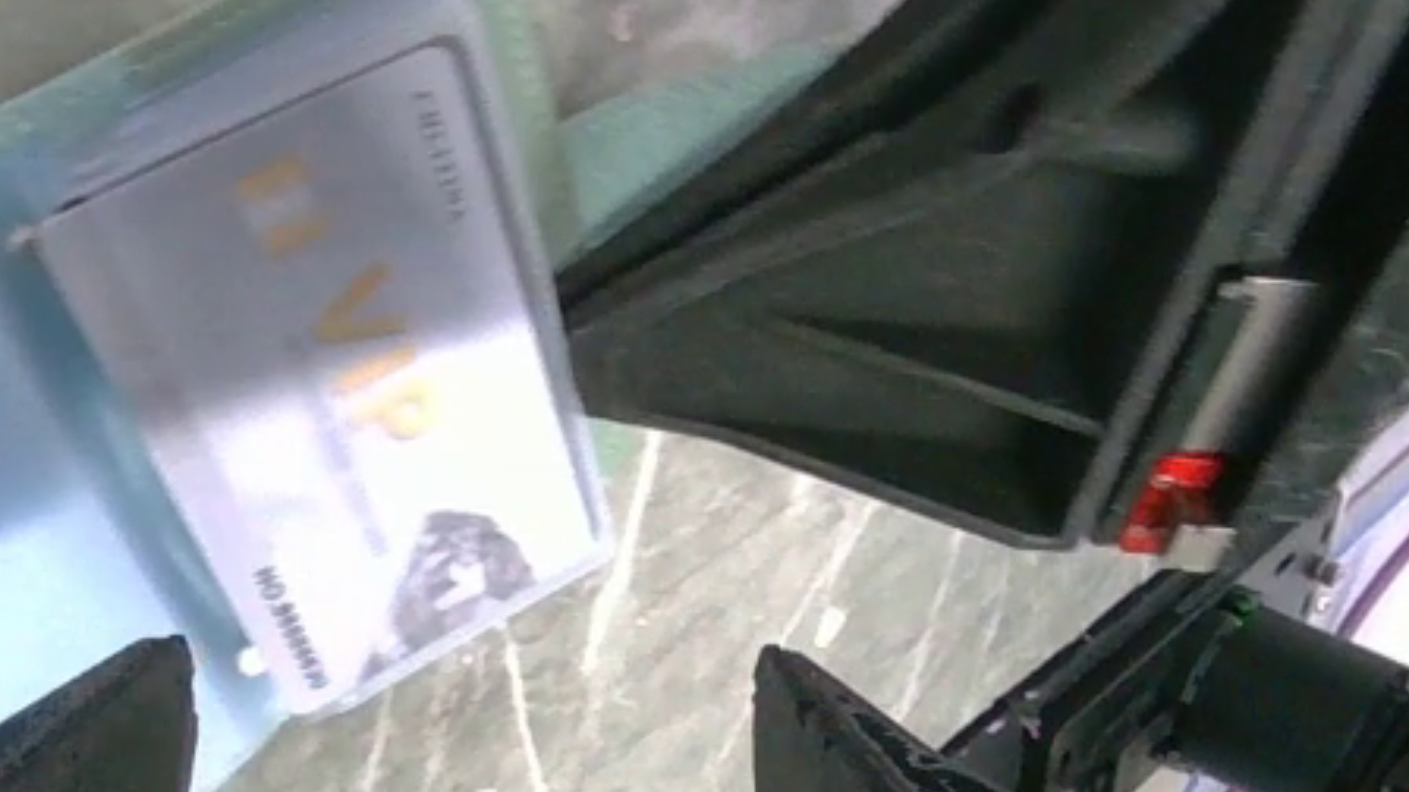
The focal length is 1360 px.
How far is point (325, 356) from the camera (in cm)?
18.1
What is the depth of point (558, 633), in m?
0.26
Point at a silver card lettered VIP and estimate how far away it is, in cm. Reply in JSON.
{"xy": [290, 284], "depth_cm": 17.4}
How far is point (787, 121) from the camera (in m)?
0.19
